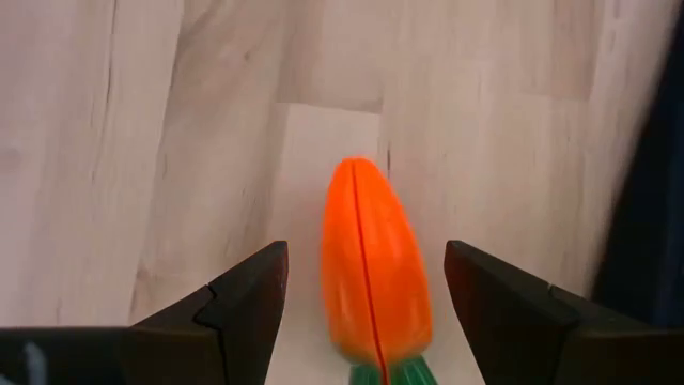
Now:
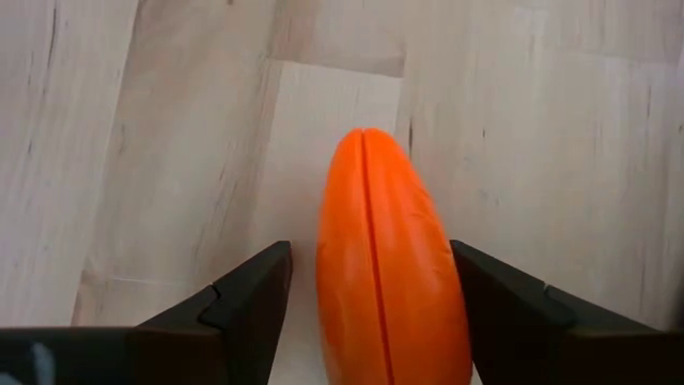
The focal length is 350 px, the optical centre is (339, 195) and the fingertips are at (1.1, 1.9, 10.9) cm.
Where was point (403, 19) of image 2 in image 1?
[381, 70]
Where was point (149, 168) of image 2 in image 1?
[187, 187]
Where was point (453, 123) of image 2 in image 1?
[421, 148]
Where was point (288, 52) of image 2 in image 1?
[292, 96]
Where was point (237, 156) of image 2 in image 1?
[255, 177]
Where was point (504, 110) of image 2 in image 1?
[460, 137]
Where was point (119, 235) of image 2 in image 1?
[165, 241]
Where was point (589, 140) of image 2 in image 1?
[525, 159]
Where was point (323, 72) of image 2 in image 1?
[319, 111]
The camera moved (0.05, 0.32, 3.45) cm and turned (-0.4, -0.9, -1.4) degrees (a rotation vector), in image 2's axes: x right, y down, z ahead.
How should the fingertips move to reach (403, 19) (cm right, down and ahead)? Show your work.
Same point in image 1: (381, 70)
Lens distortion: small
Corrected for the turn = (381, 70) rotated by (0.4, 0.9, 1.4) degrees = (390, 68)
Disparity in y = 68 − 19 = 49 px
Pixels from centre = 68 − 195 = -127 px
Depth = (focal length × move down − pixels from centre × move ahead) ÷ disparity = (350 × 0.32 − (-127) × 3.45) ÷ 49 = (112 − (-438.15)) ÷ 49 = 550.15 ÷ 49 = 11.2 cm
Right of the camera = (x − centre x) × depth ÷ focal length = (403 − 339) × 11.2 ÷ 350 = 2.0 cm
Down from the camera = (y − centre y) × depth ÷ focal length = (19 − 195) × 11.2 ÷ 350 = -5.6 cm
From the fingertips = (right, down, depth) − fingertips = (2.0, -5.6, 11.2) − (1.1, 1.9, 10.9) = (0.9, -7.5, 0.3) cm
Between the fingers? no
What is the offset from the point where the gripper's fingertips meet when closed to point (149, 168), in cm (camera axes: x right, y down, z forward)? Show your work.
Same point in image 1: (187, 187)
Lens distortion: small
Corrected for the turn = (187, 187) rotated by (0.4, 0.9, 1.4) degrees = (194, 181)
Disparity in x = 194 − 149 = 45 px
Pixels from centre = 194 − 339 = -145 px
Depth = (focal length × move right − pixels from centre × move ahead) ÷ disparity = (350 × 0.05 − (-145) × 3.45) ÷ 45 = (17.5 − (-500.25)) ÷ 45 = 517.75 ÷ 45 = 11.5 cm
Right of the camera = (x − centre x) × depth ÷ focal length = (149 − 339) × 11.5 ÷ 350 = -6.2 cm
Down from the camera = (y − centre y) × depth ÷ focal length = (168 − 195) × 11.5 ÷ 350 = -0.9 cm
From the fingertips = (right, down, depth) − fingertips = (-6.2, -0.9, 11.5) − (1.1, 1.9, 10.9) = (-7.3, -2.8, 0.6) cm
Between the fingers? no
